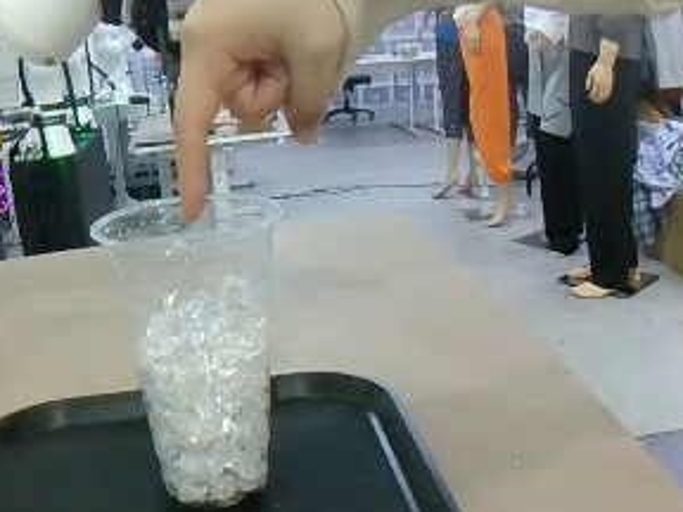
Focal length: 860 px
At what distance from the camera does the cup near (x=205, y=349) appear, in millimeters?
Approx. 380 mm.
Next: depth of the spot at pixel (x=582, y=226) minus depth of the spot at pixel (x=375, y=370). (in millimeters)
Approx. 3145 mm.
Checking: how far is the spot at pixel (x=69, y=148) from my camera right now, in millimeters?
Approx. 2899 mm.
Which has the larger depth value, the spot at pixel (x=202, y=311) or the spot at pixel (x=281, y=261)?
The spot at pixel (x=281, y=261).
